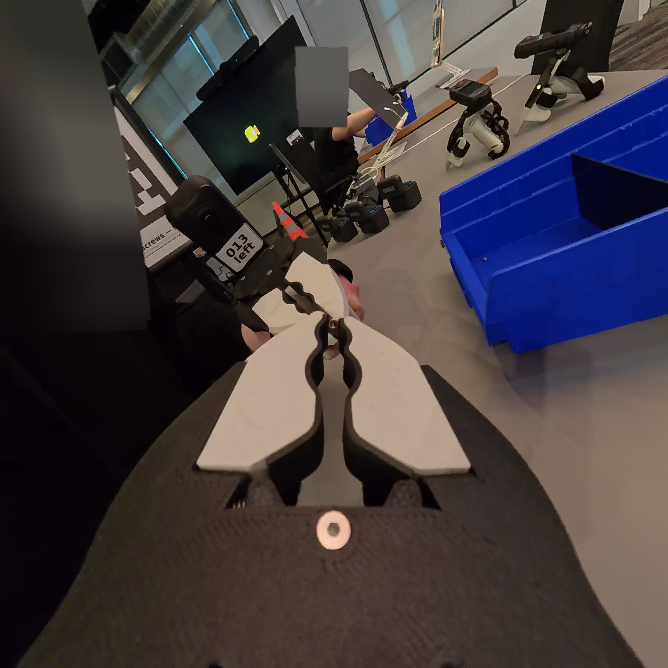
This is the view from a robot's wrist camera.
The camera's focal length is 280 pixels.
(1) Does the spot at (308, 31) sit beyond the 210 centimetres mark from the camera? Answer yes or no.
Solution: Yes.
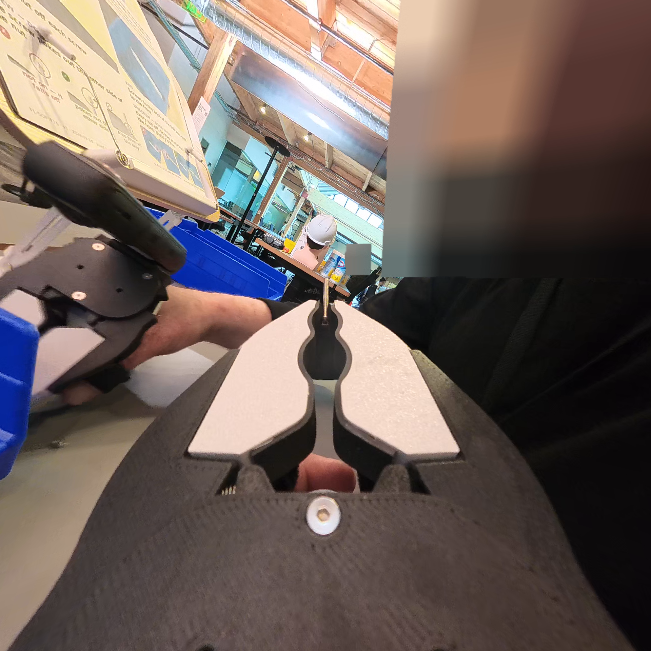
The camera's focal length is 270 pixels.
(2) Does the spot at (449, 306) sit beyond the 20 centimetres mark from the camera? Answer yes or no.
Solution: Yes.
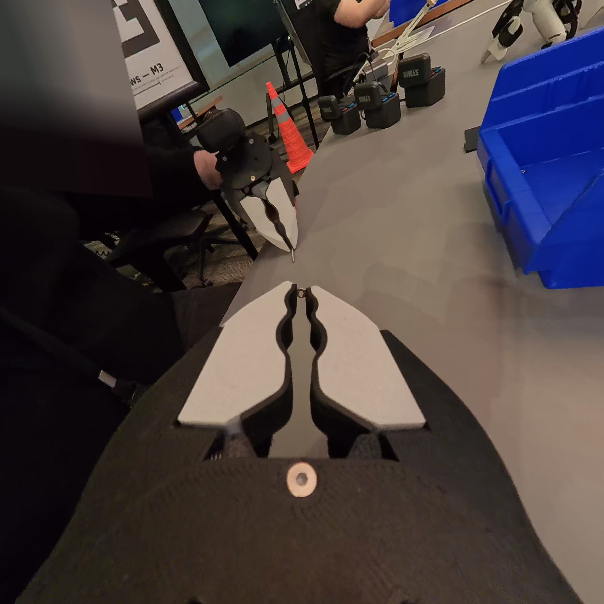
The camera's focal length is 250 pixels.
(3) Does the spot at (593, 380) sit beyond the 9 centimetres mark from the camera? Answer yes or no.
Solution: Yes.
